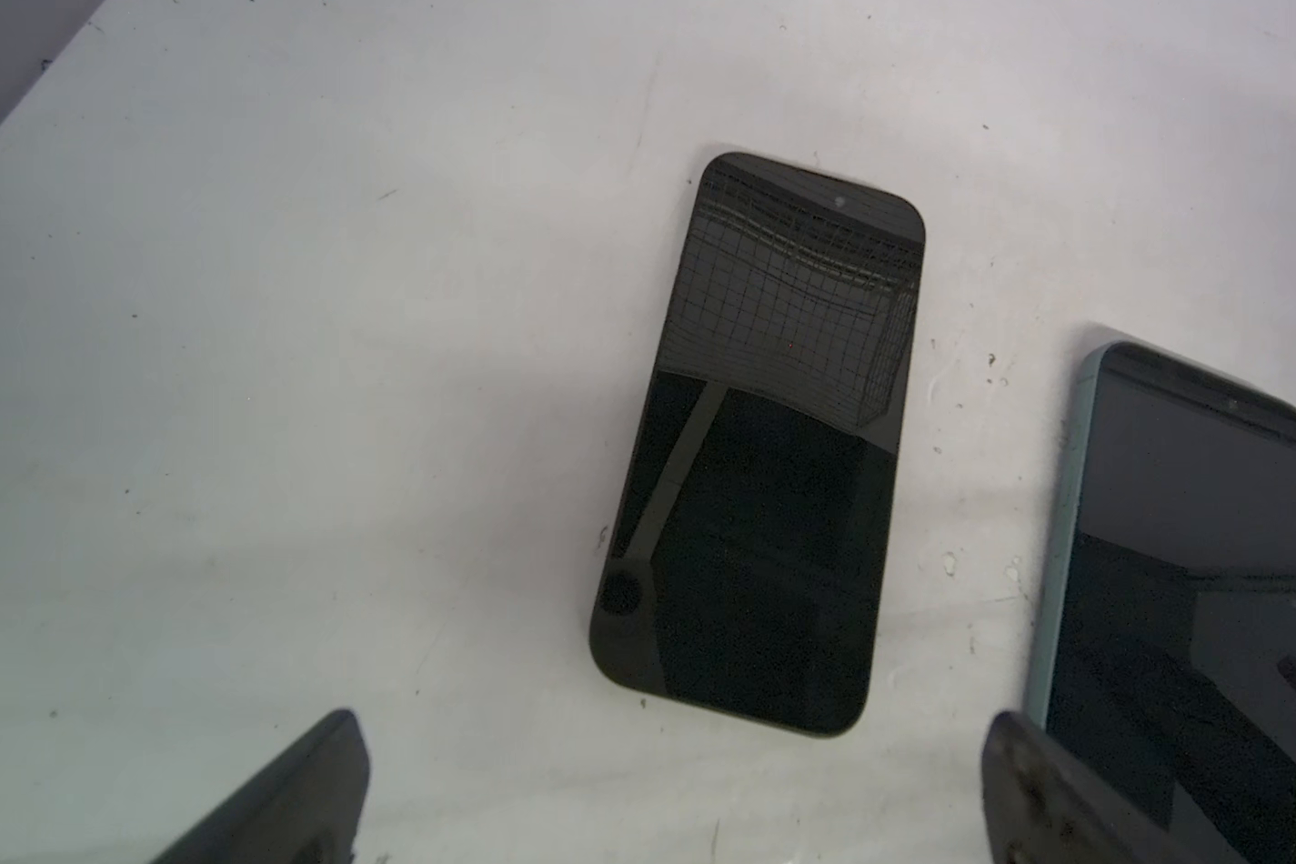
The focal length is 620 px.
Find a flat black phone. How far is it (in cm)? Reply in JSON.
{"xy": [758, 447], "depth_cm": 17.1}
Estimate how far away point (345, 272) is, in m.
0.18
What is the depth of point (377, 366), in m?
0.17
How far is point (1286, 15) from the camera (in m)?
0.25
